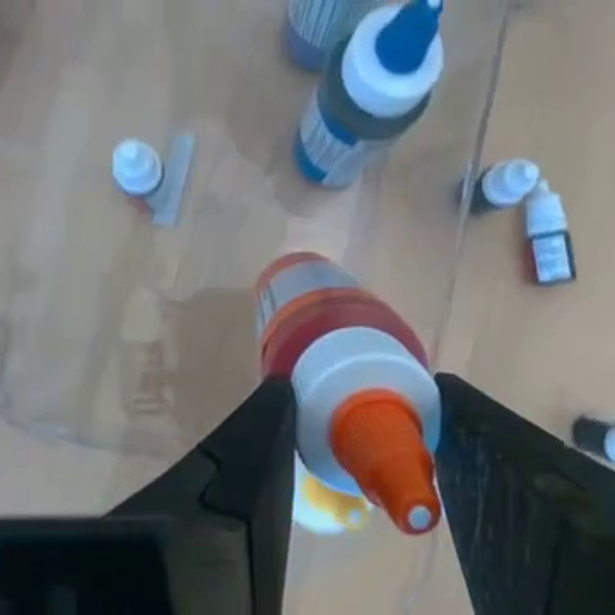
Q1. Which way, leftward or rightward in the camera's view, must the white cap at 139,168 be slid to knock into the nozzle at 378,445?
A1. rightward

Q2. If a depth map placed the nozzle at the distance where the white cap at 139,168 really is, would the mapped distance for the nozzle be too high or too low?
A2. too high

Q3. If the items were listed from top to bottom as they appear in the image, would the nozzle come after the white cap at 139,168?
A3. yes

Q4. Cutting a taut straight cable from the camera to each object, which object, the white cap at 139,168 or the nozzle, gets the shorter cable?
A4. the nozzle

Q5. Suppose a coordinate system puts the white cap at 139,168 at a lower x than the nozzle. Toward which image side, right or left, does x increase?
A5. right

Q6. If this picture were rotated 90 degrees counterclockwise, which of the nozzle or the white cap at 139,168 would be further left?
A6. the white cap

